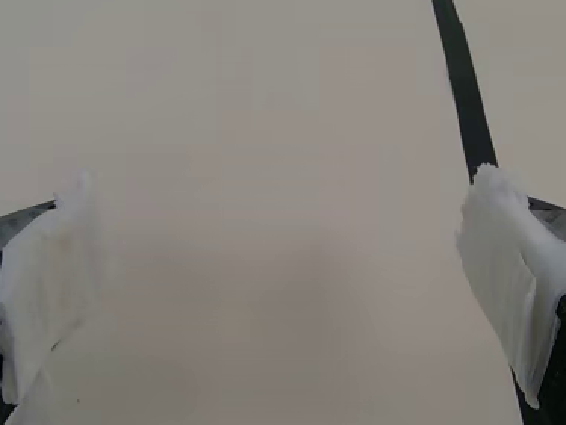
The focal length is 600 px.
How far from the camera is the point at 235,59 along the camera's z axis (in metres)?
0.447

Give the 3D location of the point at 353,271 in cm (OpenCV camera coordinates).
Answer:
(3.9, 3.3, 32.8)

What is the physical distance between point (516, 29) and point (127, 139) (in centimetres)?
31.1

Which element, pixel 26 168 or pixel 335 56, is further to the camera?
pixel 335 56

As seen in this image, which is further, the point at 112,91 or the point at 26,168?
the point at 112,91

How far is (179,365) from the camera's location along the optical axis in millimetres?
298

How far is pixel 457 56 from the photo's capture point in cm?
44.2

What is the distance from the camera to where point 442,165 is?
0.375m

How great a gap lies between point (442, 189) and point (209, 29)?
23.1cm

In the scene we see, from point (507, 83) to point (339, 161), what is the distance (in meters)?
0.147

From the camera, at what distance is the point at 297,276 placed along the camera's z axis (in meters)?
0.327

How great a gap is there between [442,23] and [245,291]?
0.284 meters

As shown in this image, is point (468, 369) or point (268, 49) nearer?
point (468, 369)

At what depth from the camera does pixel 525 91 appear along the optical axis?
0.418 m

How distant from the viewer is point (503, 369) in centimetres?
28.4

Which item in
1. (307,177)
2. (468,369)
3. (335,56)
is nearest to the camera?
(468,369)

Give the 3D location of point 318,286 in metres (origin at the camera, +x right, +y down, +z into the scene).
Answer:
(0.020, 0.040, 0.322)

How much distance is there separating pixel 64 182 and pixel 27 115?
0.073 metres

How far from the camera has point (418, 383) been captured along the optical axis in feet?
0.934

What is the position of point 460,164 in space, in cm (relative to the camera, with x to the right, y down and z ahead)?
(11.4, -3.1, 37.5)

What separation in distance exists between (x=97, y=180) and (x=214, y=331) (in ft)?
0.435

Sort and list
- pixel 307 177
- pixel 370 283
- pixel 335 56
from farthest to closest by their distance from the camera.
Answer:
pixel 335 56 → pixel 307 177 → pixel 370 283

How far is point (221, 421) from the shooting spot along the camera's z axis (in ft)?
0.914
